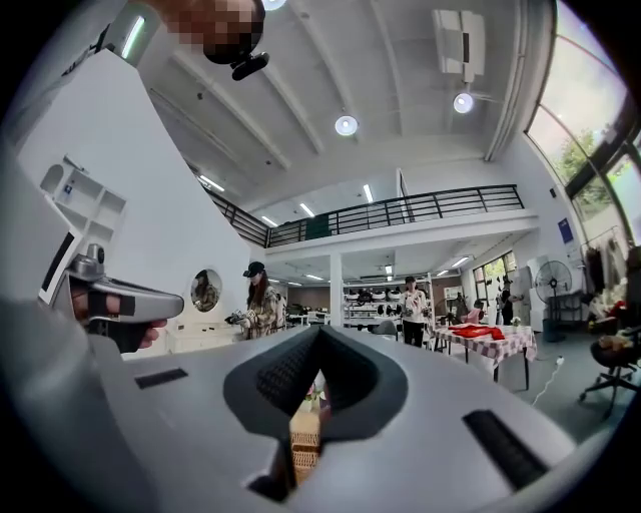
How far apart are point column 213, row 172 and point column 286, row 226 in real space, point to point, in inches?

164.6 in

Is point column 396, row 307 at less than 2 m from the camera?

no

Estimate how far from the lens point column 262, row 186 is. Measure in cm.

573.9 cm

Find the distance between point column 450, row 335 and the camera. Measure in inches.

50.1 in

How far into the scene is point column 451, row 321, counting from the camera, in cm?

257.6 cm

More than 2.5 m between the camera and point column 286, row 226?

yes

